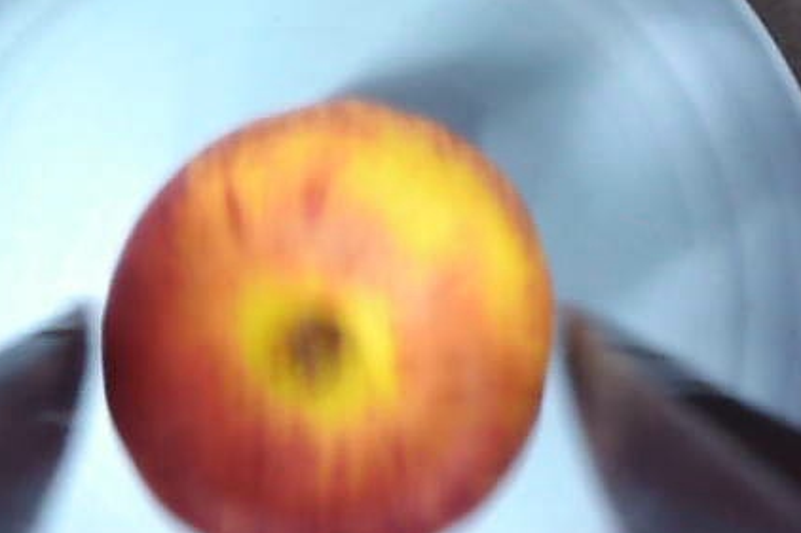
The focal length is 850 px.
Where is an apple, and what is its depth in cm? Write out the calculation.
Location: (329, 310)
Edges: (104, 337), (552, 318)
Size in pixels = sqrt((552 - 104)^2 + (337 - 318)^2) = 448 px
Physical size: about 5.9 cm
Distance from the camera = focal length * physical size / size in pixels = 850 * 5.9 / 448 = 11.2 cm
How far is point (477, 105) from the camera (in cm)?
17.3
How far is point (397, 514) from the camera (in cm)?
10.6
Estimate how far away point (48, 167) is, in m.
0.175
